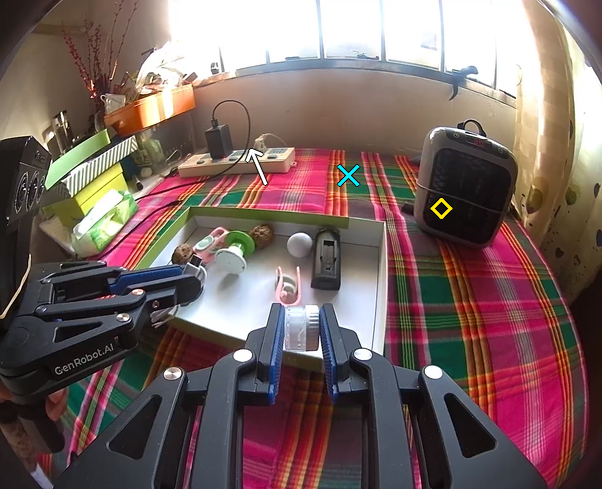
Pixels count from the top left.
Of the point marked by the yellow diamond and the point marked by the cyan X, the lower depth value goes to the point marked by the yellow diamond.
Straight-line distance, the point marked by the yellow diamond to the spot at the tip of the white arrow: fourteen inches.
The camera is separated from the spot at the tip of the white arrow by seventeen inches.
